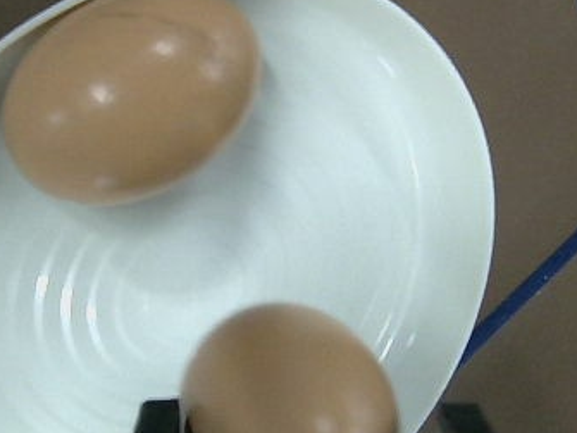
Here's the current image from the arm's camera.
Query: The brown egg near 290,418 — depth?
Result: around 14 cm
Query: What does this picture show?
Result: It shows two brown eggs with a round white dish on a brown surface.
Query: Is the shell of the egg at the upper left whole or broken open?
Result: Whole
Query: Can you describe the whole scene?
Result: A round white dish with curved ridges sits on a brown surface, with one brown egg at the upper left and another at the bottom of the view. A dark blue strip runs diagonally across the surface on the right. Dark gripper tips are partly visible along the bottom edge.
